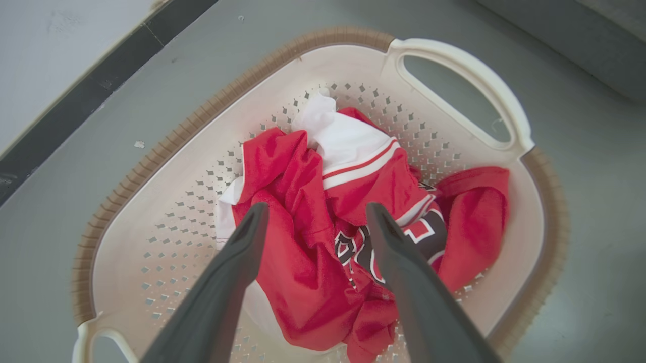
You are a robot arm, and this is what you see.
Operator: ok so the basket at (x=166, y=201) and the point at (x=104, y=179), which one is further away from the camera in this shot
Format: JSON
Robot: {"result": "point at (x=104, y=179)"}
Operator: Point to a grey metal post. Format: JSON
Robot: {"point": null}
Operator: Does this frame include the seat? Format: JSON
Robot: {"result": false}
Operator: Need depth of the point at (x=158, y=31) from the camera. I need it in centimetres. Format: JSON
Robot: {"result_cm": 36.0}
